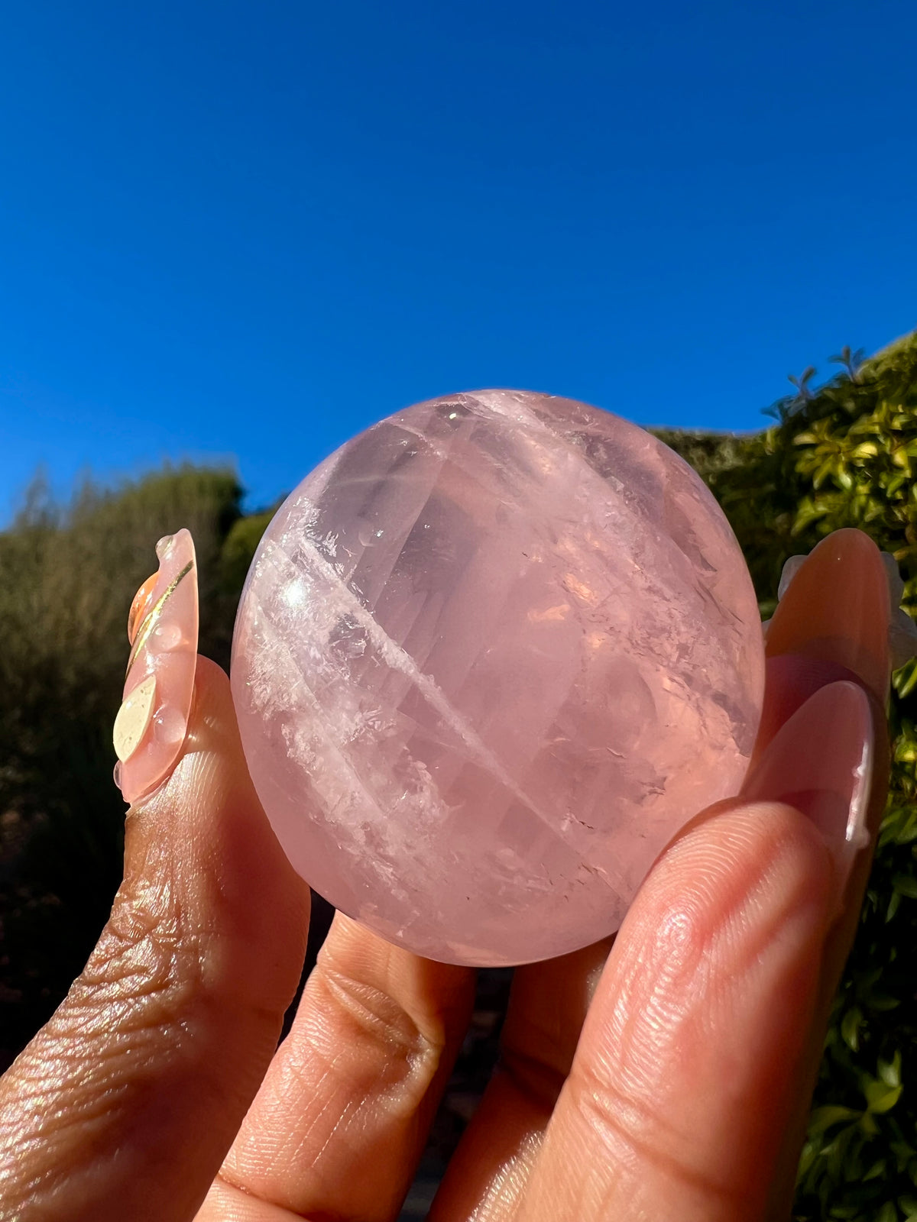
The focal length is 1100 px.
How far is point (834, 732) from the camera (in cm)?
11.7
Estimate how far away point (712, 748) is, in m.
0.115
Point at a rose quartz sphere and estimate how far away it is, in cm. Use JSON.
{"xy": [497, 670], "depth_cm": 11.0}
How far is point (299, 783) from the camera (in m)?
0.117
